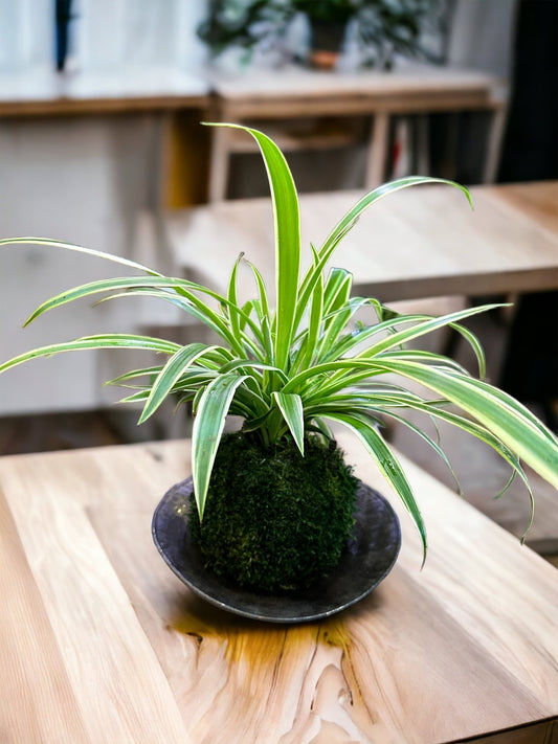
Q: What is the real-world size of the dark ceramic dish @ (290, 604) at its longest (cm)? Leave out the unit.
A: 15.6
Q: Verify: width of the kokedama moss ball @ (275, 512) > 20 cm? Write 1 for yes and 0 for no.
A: 0
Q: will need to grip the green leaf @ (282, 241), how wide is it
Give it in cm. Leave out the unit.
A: 1.5
